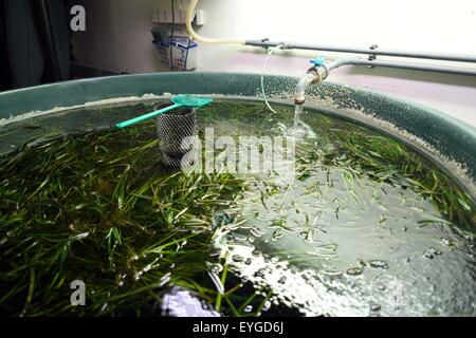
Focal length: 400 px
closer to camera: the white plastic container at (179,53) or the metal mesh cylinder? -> The metal mesh cylinder is closest.
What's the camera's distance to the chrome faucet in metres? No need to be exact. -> 1.3 m.
